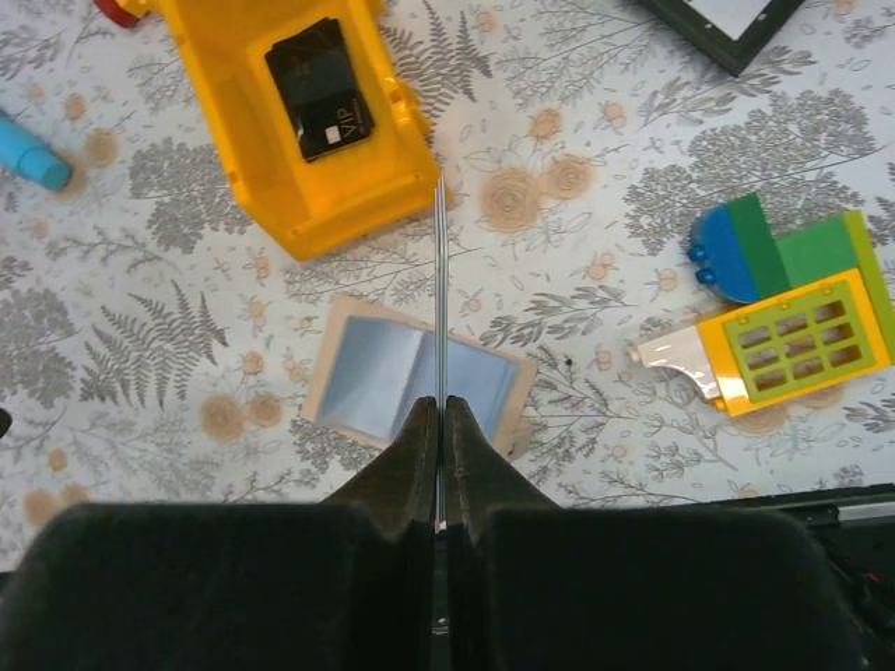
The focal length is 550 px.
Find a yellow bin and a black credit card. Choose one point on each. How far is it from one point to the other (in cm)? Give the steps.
Yellow bin: at (350, 182), depth ≈ 40.1 cm
Black credit card: at (309, 63), depth ≈ 39.2 cm
Difference across the image ≈ 8.8 cm
Depth difference = 40.1 − 39.2 = 0.9 cm
Distance = √(difference across the image² + depth difference²) = √(8.8² + 0.9²) = 8.8 cm
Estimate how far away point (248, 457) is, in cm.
45.2
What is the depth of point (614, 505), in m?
0.400
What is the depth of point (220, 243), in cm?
43.1
